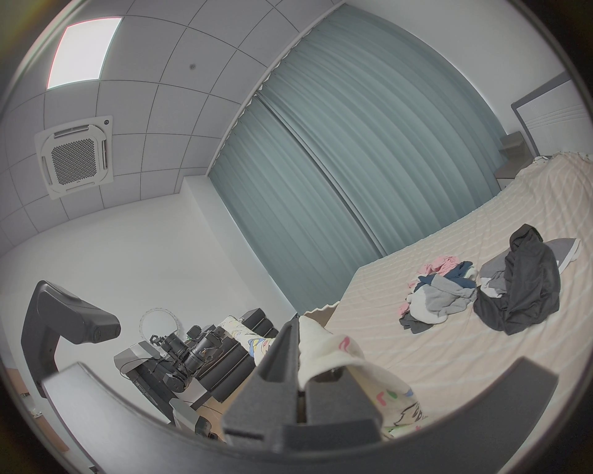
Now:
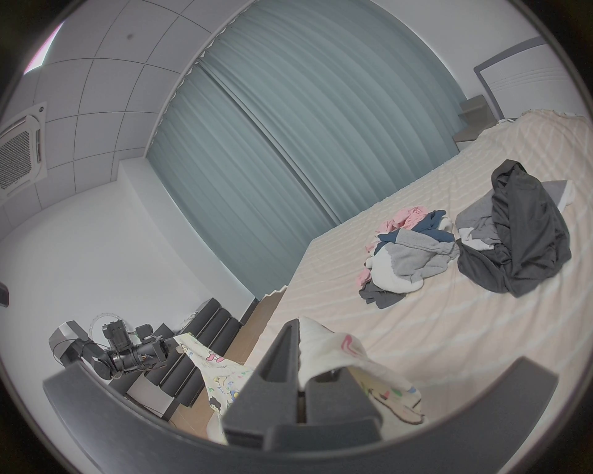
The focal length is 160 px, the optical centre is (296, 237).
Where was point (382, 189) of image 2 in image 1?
[426, 224]
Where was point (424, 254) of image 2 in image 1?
[450, 296]
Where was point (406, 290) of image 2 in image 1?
[434, 321]
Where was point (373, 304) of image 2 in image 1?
[409, 330]
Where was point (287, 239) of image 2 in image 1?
[335, 264]
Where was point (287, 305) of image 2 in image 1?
[337, 324]
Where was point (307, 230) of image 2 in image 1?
[354, 258]
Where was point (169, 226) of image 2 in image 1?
[227, 240]
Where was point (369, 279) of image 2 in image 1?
[407, 310]
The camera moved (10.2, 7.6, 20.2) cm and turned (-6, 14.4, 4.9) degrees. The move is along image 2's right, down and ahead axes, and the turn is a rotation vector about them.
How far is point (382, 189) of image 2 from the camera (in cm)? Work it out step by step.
Match in image 1: (426, 224)
Lens distortion: too large to triangulate
Estimated depth ~ 124.8 cm
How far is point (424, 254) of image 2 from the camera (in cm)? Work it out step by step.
Match in image 1: (450, 296)
Lens distortion: too large to triangulate
Estimated depth ~ 37.4 cm
